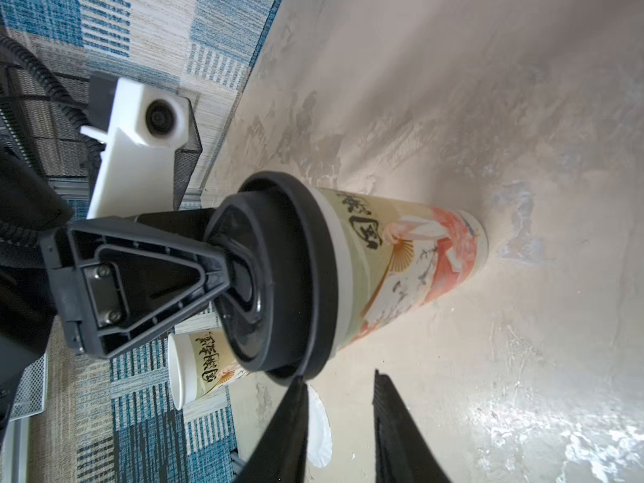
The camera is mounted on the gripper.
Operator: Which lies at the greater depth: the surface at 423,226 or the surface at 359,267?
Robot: surface at 423,226
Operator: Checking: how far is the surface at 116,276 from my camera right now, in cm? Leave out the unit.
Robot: 15.4
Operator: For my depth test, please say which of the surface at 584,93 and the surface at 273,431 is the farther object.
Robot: surface at 584,93
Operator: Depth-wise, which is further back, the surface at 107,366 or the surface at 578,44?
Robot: surface at 107,366
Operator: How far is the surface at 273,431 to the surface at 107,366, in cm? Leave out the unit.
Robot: 85.7
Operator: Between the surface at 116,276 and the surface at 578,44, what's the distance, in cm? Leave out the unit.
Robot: 29.7
